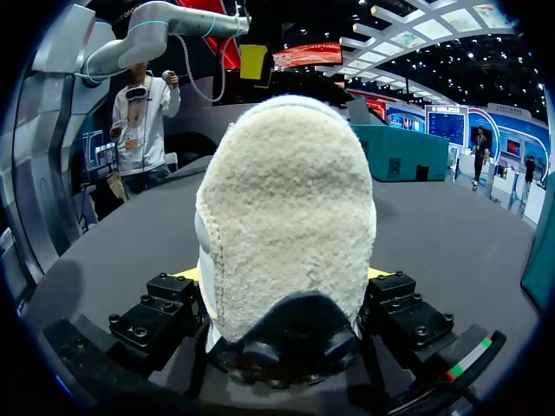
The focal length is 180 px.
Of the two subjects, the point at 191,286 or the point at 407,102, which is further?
the point at 407,102

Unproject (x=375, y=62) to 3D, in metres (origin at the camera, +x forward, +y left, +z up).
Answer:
(4.336, -3.209, 4.641)

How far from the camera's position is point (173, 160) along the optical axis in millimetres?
1928

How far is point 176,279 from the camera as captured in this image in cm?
7.2

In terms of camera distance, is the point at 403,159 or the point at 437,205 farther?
the point at 403,159

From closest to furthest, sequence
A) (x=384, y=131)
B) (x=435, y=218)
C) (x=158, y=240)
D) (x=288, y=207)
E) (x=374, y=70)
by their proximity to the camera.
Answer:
1. (x=288, y=207)
2. (x=158, y=240)
3. (x=435, y=218)
4. (x=384, y=131)
5. (x=374, y=70)

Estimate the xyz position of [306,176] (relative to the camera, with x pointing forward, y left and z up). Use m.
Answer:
(0.054, -0.007, 0.007)

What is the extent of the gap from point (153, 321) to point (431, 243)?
26.0 centimetres

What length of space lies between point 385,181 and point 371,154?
0.279 feet

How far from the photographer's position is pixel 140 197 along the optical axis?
34.6cm

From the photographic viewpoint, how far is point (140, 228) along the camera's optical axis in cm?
21.8

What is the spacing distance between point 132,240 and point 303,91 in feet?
9.01

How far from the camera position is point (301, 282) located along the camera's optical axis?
0.05m

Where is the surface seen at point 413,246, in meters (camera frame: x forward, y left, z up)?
(0.168, -0.153, -0.055)

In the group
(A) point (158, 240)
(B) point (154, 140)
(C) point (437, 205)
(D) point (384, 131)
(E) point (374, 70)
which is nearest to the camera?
(A) point (158, 240)

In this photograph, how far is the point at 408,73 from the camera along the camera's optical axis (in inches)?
162.01

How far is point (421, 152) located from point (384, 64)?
21.946 ft

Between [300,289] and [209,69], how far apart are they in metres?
3.07

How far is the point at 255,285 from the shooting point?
2.11 inches

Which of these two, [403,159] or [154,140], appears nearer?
[403,159]

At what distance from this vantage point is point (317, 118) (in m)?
0.05

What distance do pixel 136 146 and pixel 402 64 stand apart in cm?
720.3

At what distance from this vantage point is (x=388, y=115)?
491.3cm
